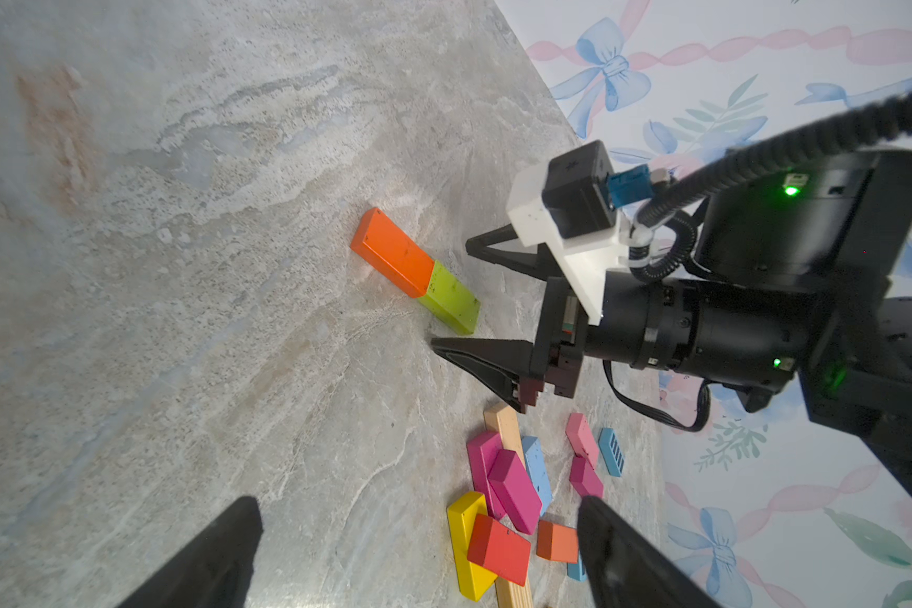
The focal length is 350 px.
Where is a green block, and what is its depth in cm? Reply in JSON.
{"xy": [450, 300], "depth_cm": 27.2}
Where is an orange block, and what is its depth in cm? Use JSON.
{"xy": [380, 242], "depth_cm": 23.1}
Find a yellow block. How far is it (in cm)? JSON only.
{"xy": [475, 575], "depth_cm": 25.2}
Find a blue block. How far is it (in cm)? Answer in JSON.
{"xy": [530, 444], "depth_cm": 33.2}
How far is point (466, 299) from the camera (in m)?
0.286
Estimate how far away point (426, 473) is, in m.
0.253
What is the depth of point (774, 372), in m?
0.191
